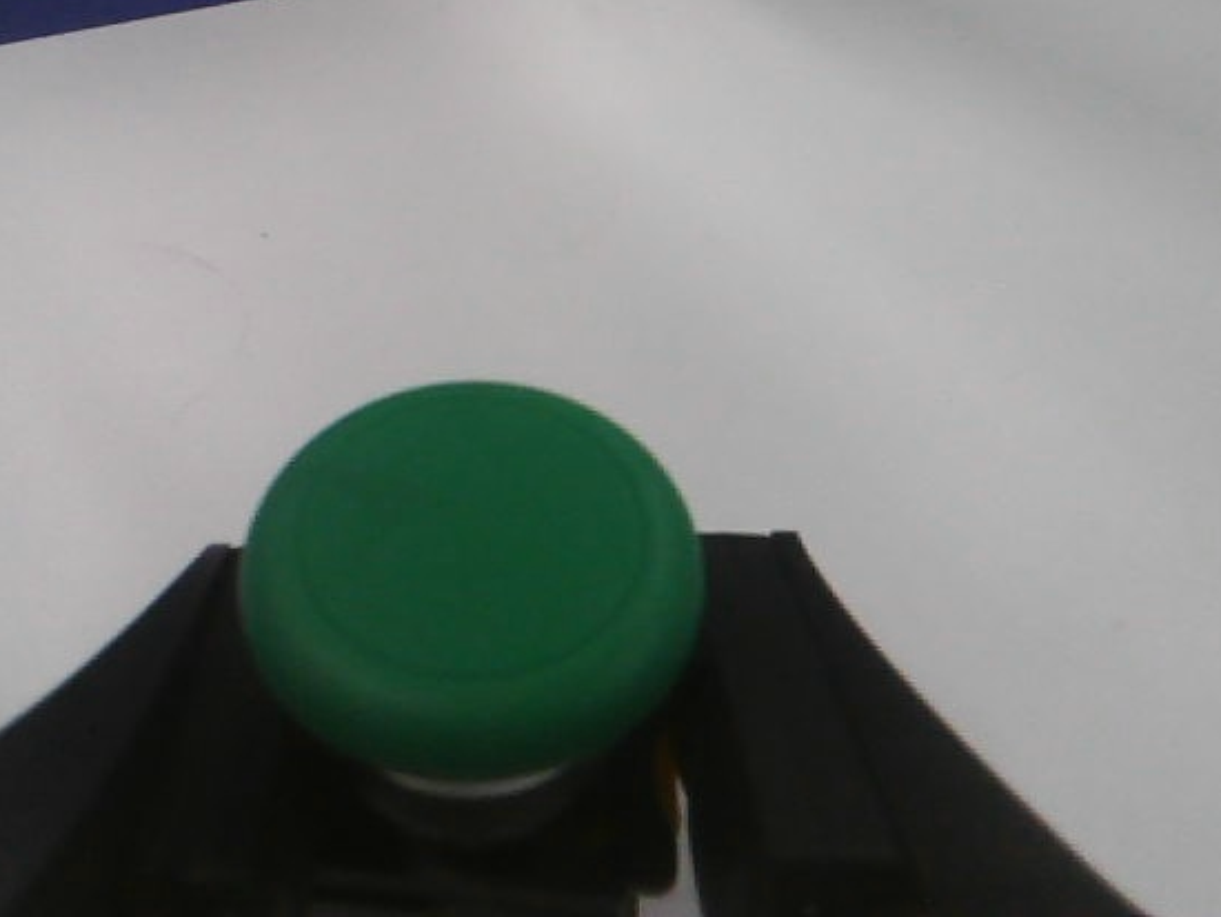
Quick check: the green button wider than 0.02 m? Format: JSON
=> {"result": true}
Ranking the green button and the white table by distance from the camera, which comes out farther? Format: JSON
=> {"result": "white table"}
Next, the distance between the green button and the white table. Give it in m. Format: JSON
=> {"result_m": 0.183}
